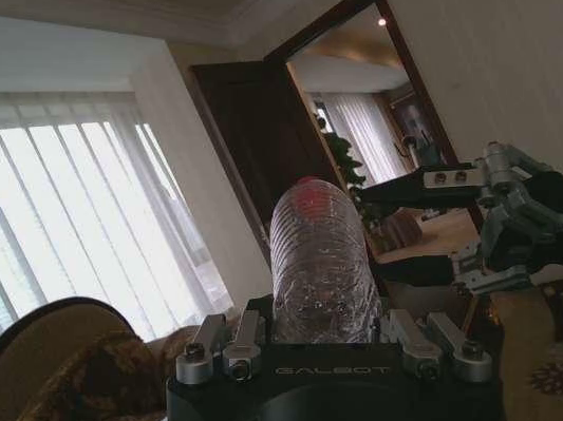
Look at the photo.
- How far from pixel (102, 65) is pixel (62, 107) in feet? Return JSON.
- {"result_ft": 1.8}
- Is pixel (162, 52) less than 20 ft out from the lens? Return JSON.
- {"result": true}
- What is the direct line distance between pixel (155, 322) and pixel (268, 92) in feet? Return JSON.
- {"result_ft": 5.4}
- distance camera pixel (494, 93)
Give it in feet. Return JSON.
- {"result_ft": 7.1}
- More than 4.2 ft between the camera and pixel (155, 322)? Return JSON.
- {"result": true}
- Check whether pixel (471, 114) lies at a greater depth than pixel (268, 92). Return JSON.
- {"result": false}
